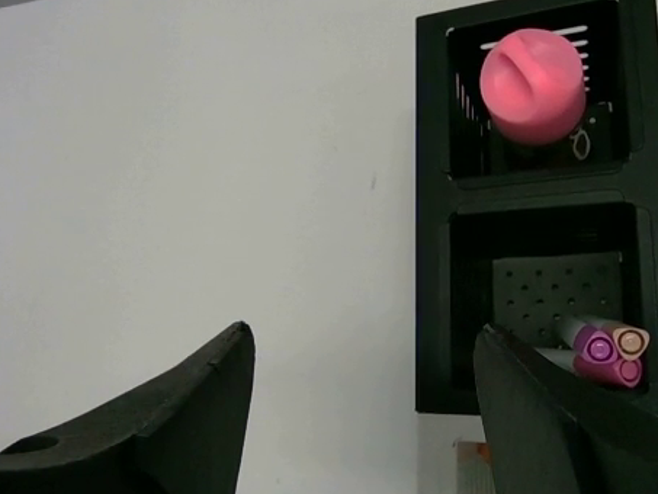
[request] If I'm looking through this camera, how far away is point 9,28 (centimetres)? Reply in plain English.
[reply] Point 9,28 lies at roughly 63.0 cm from the camera.
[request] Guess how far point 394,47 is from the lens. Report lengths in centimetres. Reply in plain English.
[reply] The estimated depth of point 394,47 from the camera is 42.8 cm.
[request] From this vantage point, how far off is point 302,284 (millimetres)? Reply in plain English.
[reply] The camera sees point 302,284 at a depth of 421 mm.
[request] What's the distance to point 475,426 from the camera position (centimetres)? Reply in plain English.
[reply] Along the camera's viewing axis, point 475,426 is 22.8 cm out.
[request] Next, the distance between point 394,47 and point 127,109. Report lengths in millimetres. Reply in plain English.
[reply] The distance of point 394,47 from point 127,109 is about 255 mm.
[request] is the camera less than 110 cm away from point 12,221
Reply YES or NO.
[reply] YES
